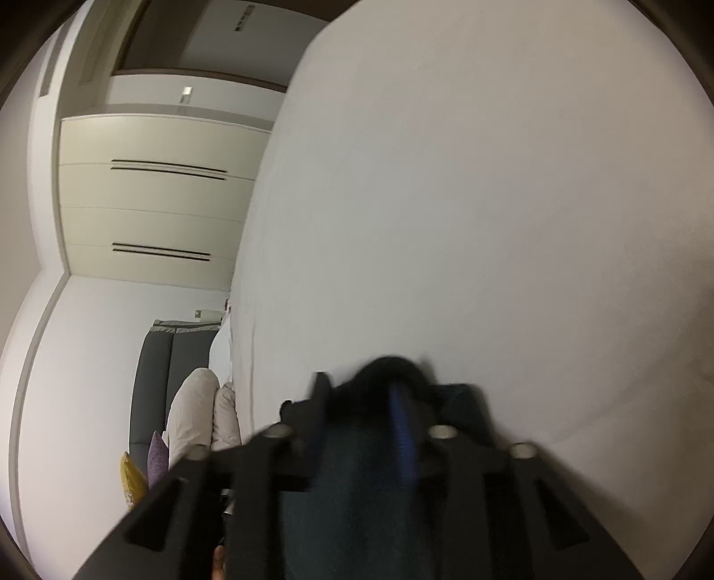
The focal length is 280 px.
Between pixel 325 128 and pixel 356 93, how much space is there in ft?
0.29

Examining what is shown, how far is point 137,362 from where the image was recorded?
1585 millimetres

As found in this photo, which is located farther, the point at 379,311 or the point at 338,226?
the point at 338,226

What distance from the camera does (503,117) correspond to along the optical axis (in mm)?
91

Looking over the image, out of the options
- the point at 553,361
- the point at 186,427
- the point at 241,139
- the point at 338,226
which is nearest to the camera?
the point at 553,361

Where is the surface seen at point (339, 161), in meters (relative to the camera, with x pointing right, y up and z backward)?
(-0.018, 0.153, -0.253)

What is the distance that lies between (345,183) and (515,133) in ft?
0.56

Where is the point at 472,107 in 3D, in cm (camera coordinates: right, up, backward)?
(6.2, 10.8, -10.7)

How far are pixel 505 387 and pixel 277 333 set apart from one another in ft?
1.20

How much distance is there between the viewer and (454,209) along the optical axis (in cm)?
12.2

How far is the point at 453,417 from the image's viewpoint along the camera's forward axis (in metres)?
0.10

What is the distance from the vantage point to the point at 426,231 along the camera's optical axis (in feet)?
0.46

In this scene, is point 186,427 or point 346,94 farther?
point 186,427

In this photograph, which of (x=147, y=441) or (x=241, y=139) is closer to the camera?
(x=147, y=441)

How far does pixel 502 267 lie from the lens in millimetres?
98

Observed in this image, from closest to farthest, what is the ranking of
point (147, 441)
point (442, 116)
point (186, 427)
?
point (442, 116) → point (186, 427) → point (147, 441)

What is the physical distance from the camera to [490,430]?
0.304ft

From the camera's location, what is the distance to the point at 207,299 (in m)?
2.27

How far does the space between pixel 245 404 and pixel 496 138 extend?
2.667 feet

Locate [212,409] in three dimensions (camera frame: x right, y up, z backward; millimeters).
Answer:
(-564, -391, -905)

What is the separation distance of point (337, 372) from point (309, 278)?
12.4 centimetres

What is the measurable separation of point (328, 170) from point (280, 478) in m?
0.30

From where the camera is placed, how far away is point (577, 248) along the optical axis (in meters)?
0.07
